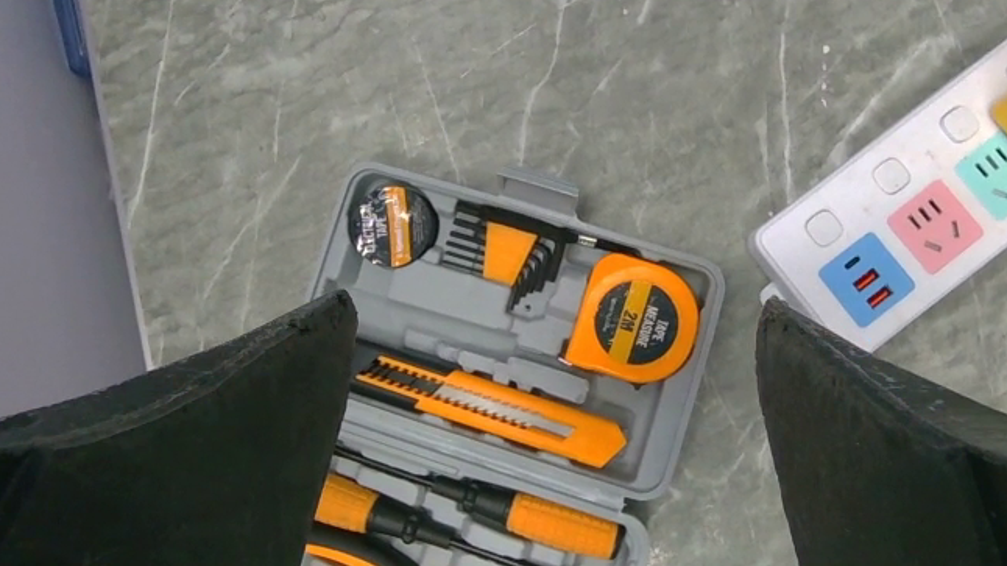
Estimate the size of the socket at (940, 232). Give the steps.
Real size ≈ 3.4 cm
Edges: (912, 198), (958, 255)
Size in pixels = sqrt((958 - 912)^2 + (255 - 198)^2) = 73 px
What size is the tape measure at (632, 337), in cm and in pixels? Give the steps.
Real size ≈ 5.8 cm
Edges: (619, 378), (657, 265)
Size in pixels = sqrt((657 - 619)^2 + (378 - 265)^2) = 119 px
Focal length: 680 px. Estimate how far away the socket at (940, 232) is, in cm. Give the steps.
Distance = focal length * real size / size in pixels = 680 * 3.4 / 73 = 31.7 cm
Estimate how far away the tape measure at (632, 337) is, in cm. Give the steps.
Distance = focal length * real size / size in pixels = 680 * 5.8 / 119 = 33.1 cm
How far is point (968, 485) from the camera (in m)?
0.067
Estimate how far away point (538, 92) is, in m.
0.373
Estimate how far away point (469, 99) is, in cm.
37.5
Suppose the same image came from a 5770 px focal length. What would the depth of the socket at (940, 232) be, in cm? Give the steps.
Distance = focal length * real size / size in pixels = 5770 * 3.4 / 73 = 268.7 cm
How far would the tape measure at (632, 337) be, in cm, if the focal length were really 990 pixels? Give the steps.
Distance = focal length * real size / size in pixels = 990 * 5.8 / 119 = 48.3 cm
